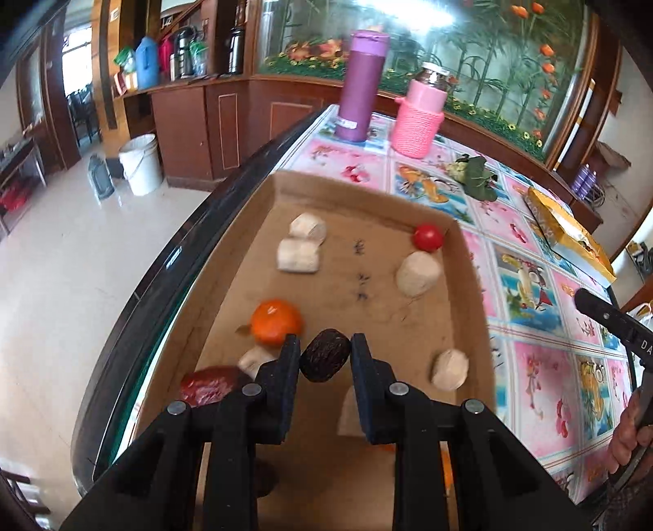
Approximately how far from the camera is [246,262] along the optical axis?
20.9 centimetres

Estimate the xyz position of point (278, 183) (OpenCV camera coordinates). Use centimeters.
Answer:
(-5.0, -9.7, 25.1)

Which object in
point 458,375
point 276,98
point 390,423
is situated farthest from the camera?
point 276,98

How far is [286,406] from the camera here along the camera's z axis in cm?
7.1

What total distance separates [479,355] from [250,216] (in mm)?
224

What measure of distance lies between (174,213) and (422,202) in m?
1.475

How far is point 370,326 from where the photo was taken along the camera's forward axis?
0.614 ft

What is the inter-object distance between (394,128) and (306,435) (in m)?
0.478

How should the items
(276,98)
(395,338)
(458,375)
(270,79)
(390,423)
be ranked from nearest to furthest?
(390,423), (458,375), (395,338), (270,79), (276,98)

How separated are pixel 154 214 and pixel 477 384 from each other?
170.3 cm

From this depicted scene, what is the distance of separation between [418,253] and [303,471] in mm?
186

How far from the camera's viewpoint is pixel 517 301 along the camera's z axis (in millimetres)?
235

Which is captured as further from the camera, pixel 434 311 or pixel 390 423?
pixel 434 311

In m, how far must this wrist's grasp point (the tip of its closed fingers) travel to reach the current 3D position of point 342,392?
0.050

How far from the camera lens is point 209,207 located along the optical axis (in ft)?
0.839

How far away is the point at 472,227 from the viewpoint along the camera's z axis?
30.4 cm

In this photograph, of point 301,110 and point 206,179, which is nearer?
point 301,110

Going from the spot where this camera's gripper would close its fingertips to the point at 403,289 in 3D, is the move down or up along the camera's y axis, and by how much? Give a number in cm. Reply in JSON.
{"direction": "up", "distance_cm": 2.2}

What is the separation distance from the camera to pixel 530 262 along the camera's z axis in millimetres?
286

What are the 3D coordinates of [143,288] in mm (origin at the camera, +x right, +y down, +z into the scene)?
(-167, 12, 185)

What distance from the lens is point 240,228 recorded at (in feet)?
0.655

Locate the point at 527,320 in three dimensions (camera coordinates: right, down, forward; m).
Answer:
(0.236, 0.053, 0.220)

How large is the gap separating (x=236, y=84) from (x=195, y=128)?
344 mm

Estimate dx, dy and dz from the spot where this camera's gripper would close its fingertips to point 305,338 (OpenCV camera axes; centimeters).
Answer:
(-1.4, 1.0, 4.3)

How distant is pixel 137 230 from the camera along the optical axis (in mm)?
1188

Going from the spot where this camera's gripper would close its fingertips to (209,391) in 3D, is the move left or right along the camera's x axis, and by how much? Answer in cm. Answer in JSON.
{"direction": "left", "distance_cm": 6.6}
